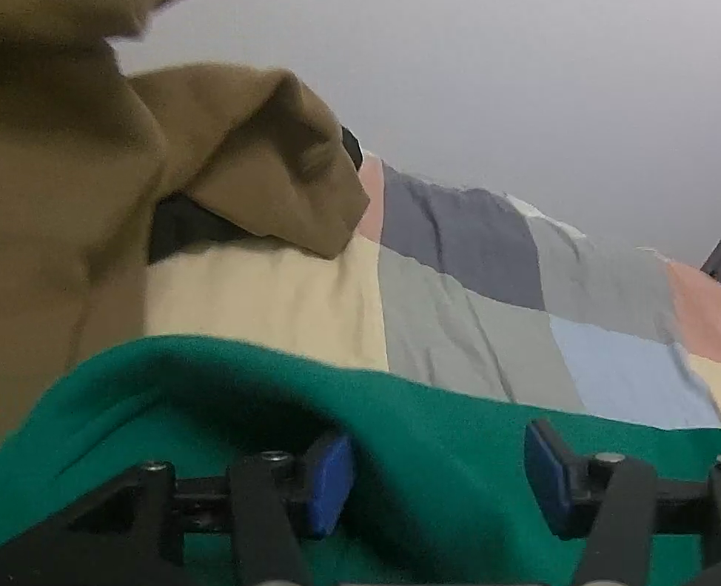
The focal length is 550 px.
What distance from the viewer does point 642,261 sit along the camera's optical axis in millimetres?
563

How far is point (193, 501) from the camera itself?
0.336ft

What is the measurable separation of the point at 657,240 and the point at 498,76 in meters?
0.794

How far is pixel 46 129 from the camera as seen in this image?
9.03 inches

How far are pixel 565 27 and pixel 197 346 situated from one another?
1.446 metres

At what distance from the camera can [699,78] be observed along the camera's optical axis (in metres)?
1.309

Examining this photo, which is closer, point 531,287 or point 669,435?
point 669,435

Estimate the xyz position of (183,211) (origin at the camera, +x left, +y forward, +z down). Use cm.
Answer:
(12.0, 35.9, -5.5)

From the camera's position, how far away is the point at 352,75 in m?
1.381

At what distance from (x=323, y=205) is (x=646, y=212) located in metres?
1.508

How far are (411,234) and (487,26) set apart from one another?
106.2 cm

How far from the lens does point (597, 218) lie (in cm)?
161.6

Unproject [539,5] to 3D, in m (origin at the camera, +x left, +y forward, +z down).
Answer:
(-0.437, 1.247, -0.752)

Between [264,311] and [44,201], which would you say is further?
[264,311]

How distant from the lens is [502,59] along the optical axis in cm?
134.2

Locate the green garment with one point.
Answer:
(445, 430)

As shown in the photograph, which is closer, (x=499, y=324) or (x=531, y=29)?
(x=499, y=324)

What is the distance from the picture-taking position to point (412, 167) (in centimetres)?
153.8
